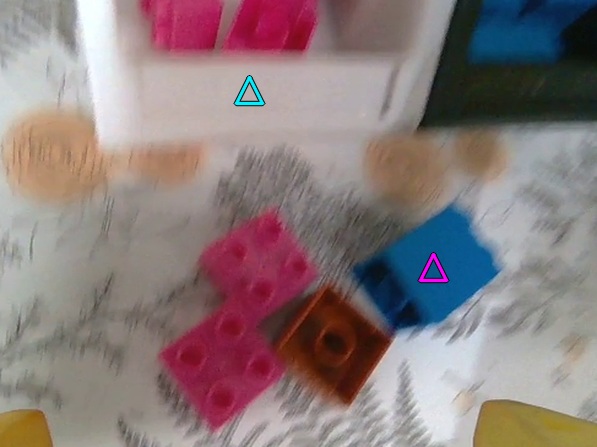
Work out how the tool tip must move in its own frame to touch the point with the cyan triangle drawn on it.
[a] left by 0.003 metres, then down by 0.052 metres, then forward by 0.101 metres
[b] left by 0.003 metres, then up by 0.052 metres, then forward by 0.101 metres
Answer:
b
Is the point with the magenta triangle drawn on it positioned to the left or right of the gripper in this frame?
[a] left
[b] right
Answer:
b
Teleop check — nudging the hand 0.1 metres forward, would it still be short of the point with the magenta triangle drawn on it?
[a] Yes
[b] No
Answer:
b
